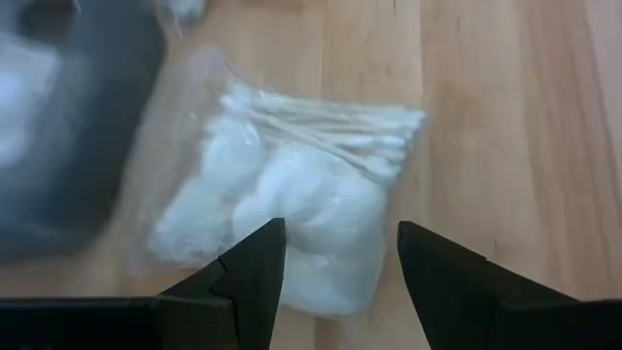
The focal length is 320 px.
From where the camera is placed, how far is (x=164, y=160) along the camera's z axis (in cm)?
14.0

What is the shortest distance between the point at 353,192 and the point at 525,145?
82 mm

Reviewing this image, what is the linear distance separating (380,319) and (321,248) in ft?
0.135

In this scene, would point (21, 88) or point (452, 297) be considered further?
point (21, 88)

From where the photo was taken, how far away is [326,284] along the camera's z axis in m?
0.116

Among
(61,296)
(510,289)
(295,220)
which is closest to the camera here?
(510,289)

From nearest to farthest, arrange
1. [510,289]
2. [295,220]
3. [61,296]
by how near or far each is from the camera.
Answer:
[510,289]
[295,220]
[61,296]

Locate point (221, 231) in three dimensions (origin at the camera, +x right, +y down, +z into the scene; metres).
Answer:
(-0.036, 0.021, 0.121)

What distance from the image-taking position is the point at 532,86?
14.1cm

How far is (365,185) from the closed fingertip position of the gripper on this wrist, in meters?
0.022

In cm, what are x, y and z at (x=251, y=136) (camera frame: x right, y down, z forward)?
(-2.6, -1.7, 13.1)

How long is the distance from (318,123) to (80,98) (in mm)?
96

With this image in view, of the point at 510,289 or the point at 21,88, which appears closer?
the point at 510,289

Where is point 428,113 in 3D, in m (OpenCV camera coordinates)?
(0.052, -0.029, 0.142)

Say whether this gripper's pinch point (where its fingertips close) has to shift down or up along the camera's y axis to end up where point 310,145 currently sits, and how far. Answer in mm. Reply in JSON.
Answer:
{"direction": "up", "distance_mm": 32}

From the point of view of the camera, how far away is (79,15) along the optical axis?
0.124 meters

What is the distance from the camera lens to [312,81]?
0.487 feet

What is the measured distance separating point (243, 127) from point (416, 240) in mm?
83

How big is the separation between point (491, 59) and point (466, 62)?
0.038ft

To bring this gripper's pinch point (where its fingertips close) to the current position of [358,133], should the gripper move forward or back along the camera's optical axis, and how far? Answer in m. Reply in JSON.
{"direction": "forward", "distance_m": 0.022}

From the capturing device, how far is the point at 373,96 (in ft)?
0.476

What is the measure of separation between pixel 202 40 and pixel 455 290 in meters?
0.155

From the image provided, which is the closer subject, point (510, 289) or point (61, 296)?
point (510, 289)

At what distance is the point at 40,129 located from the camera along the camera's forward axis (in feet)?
0.389

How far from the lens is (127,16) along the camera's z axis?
0.141 meters

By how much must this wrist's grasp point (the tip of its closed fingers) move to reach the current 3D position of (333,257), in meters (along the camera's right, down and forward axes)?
(-0.003, 0.010, 0.007)

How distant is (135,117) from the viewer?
0.144 meters
